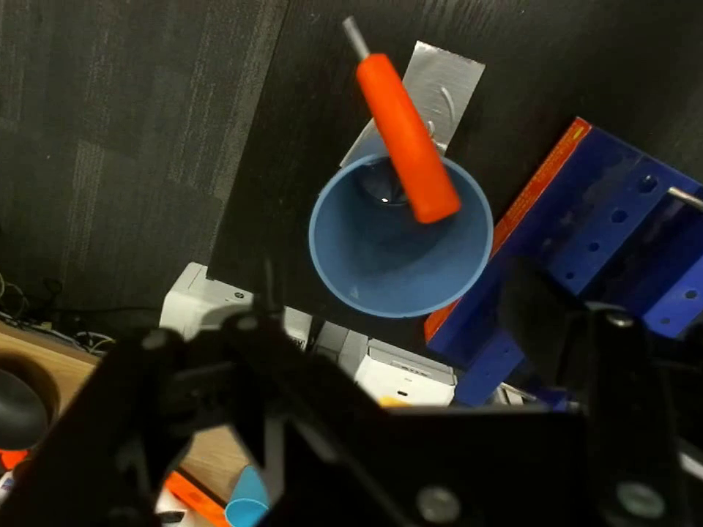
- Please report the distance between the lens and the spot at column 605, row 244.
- 33.3 centimetres.
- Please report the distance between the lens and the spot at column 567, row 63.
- 35.8 centimetres.
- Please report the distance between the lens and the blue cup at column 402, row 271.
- 31.7 centimetres.
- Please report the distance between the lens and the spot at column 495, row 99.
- 37.0 centimetres.
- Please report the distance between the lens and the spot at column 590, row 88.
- 36.5 centimetres.
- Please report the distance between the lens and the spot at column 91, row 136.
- 147.2 centimetres.
